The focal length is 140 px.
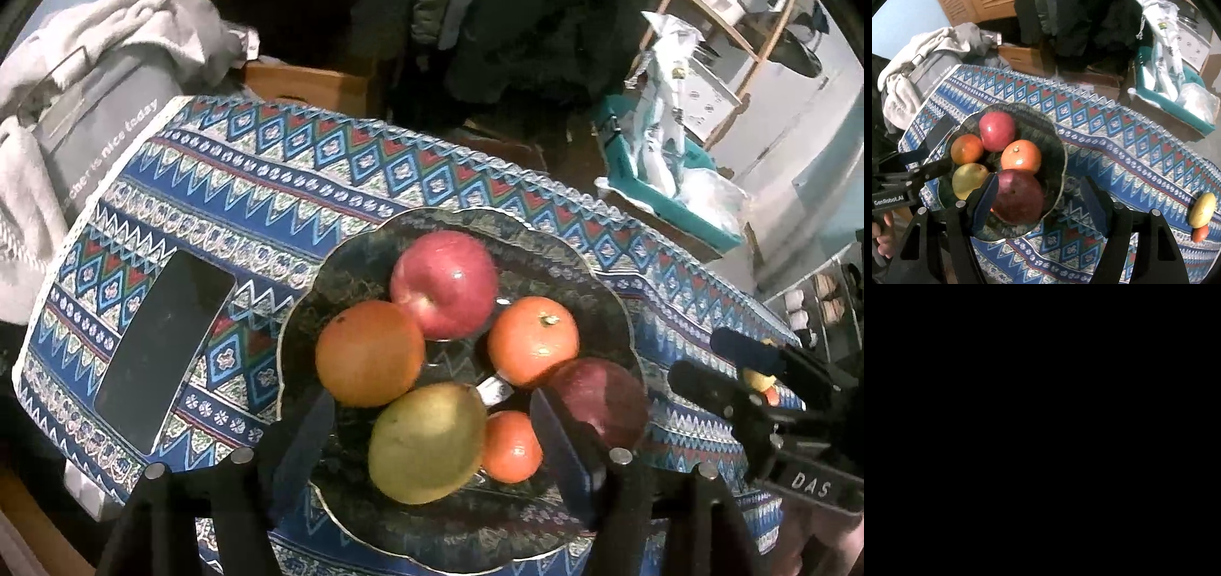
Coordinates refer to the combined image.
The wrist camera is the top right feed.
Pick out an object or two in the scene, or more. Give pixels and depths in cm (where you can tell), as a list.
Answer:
- yellow-green pear (969, 180): 19.2 cm
- dark red apple (1019, 196): 14.8 cm
- yellow fruit (1202, 209)
- small red-orange fruit (1200, 233)
- dark patterned bowl (1056, 138): 20.9 cm

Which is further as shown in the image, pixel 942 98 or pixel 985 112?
pixel 942 98

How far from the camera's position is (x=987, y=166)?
0.26 m

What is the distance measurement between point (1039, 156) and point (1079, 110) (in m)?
0.12

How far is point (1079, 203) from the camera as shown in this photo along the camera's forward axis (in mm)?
186

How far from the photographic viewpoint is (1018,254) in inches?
6.79

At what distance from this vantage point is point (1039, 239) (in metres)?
0.17

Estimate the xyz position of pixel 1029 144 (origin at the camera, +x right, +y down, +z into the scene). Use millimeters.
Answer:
(-26, 3, 214)

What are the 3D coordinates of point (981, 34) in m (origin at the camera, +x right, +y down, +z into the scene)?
(-0.361, -0.616, 0.581)

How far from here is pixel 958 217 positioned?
0.06 meters

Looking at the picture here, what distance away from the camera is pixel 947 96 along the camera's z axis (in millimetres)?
356

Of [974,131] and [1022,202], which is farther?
[974,131]

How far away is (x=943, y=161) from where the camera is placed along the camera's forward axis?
130 mm

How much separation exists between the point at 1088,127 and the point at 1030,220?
18.5 cm

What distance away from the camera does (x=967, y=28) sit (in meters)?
0.48

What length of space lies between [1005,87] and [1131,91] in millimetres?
353

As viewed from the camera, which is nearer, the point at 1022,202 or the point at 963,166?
the point at 1022,202

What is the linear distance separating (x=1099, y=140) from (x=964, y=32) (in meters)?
0.78
